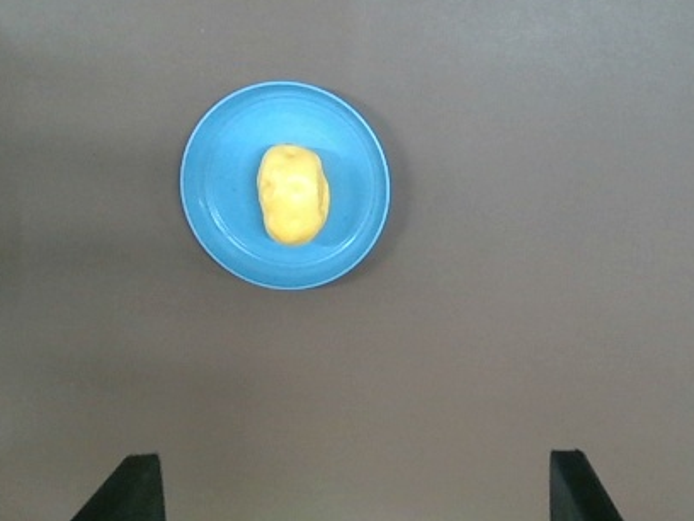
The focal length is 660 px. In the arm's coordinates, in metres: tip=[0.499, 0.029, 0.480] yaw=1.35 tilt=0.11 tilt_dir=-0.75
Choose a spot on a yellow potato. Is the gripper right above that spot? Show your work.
Yellow potato: at (291, 186)
Spot straight below the gripper: (410, 182)
Gap right in the image ≈ -0.104 m
Gap up in the image ≈ 0.005 m
Image right, in the arm's axes = (cos(yaw), sin(yaw)) = (cos(1.35), sin(1.35)) = (0.219, 0.976)
Image up, in the arm's axes = (-sin(yaw), cos(yaw)) = (-0.976, 0.219)
Move = gap right × image right + gap up × image up = -0.104 × (0.219, 0.976) + 0.005 × (-0.976, 0.219) = (-0.028, -0.100) m
New position = tip + move = (0.499, 0.029) + (-0.028, -0.100) = (0.471, -0.071) m
Distance to move = √((-0.028)² + (-0.100)²) = 0.104 m
Lined up (within 0.02 m)? 0.104 ≥ 0.02, so no
